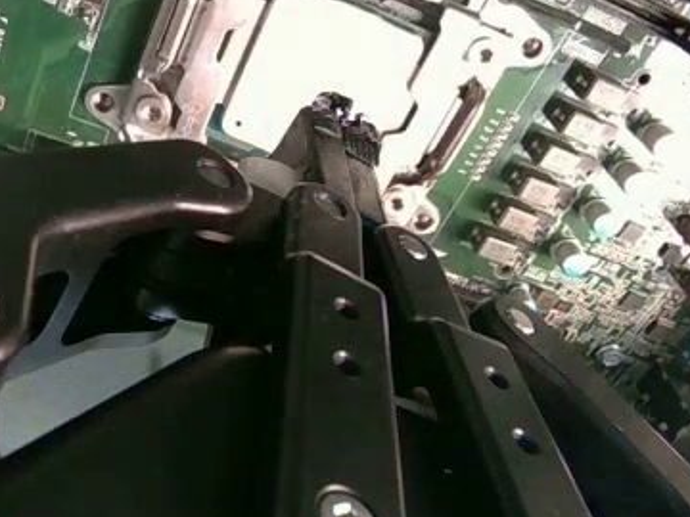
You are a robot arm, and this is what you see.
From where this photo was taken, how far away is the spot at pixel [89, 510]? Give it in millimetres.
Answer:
64 millimetres
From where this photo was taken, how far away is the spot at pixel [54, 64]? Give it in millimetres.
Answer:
180 millimetres
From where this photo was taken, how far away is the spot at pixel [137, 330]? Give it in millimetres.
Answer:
106 millimetres
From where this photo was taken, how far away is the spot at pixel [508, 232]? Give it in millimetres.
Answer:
220 millimetres
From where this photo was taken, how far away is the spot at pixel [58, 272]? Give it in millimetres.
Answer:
89 millimetres
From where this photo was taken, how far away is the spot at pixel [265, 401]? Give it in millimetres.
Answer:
83 millimetres
